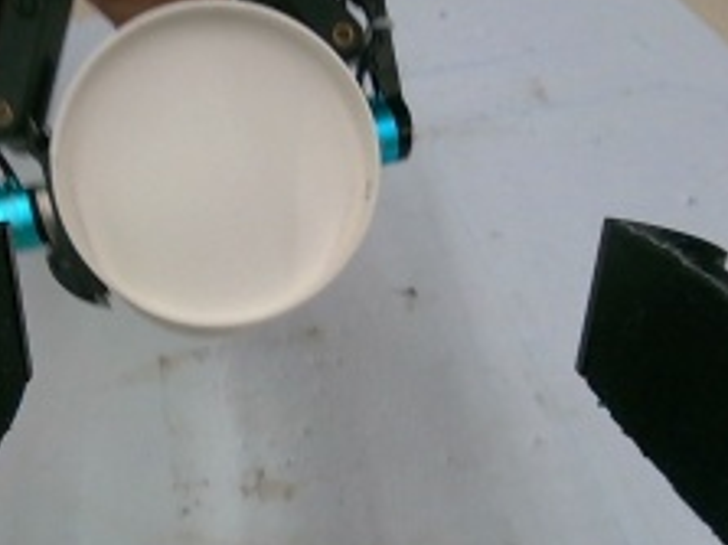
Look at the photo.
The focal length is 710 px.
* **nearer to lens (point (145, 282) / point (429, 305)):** Point (145, 282)
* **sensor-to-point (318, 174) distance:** 16 cm
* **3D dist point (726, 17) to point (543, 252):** 29 cm
